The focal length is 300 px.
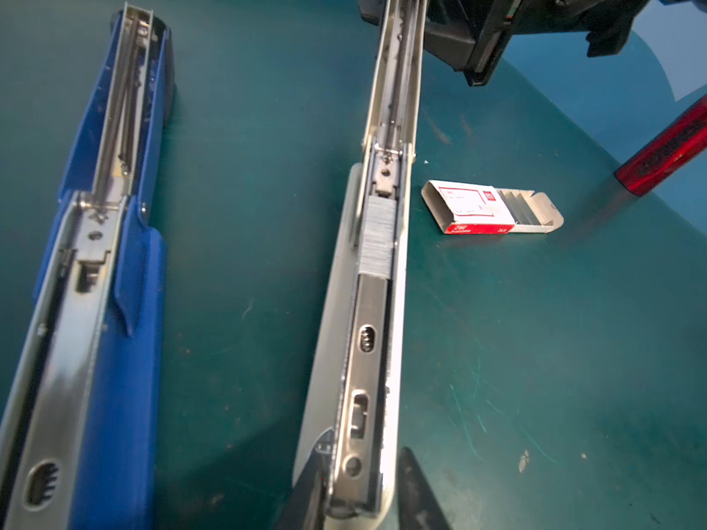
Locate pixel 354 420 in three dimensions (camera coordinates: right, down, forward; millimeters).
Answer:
(0, 41, 80)

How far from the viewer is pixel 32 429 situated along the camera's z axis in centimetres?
7.0

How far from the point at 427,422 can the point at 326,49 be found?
31.7 cm

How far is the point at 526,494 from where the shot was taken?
0.13 m

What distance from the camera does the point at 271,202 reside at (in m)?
0.17

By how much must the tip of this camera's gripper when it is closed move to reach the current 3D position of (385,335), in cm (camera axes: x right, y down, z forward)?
(0.9, -3.7, 0.3)

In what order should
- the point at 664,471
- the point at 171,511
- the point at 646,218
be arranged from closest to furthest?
the point at 171,511 < the point at 664,471 < the point at 646,218

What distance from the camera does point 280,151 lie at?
0.20m

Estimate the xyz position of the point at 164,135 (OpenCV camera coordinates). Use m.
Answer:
(-0.105, -0.067, 0.173)

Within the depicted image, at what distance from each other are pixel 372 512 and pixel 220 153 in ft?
0.59

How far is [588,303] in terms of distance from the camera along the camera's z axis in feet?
0.74

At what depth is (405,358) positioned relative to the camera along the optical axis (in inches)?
5.74

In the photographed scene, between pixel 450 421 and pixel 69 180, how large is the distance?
0.589 feet

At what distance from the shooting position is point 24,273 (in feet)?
0.37

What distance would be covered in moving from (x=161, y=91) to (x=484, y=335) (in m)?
0.22

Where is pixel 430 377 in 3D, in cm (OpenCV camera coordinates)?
(3.9, 5.4, 14.5)

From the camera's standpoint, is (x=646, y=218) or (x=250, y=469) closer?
(x=250, y=469)

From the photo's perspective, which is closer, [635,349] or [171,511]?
[171,511]

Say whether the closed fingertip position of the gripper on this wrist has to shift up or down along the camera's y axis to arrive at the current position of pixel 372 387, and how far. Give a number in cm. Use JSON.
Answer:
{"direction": "up", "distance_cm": 2.5}

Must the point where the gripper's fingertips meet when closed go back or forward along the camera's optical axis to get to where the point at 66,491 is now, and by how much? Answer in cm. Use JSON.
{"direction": "back", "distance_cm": 2.4}

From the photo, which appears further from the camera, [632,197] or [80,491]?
[632,197]

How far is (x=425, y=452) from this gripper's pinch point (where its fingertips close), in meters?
0.05

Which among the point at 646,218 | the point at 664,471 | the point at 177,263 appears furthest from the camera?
the point at 646,218

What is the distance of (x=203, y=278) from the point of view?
134 mm

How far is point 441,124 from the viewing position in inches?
11.91

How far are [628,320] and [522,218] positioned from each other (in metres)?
0.11
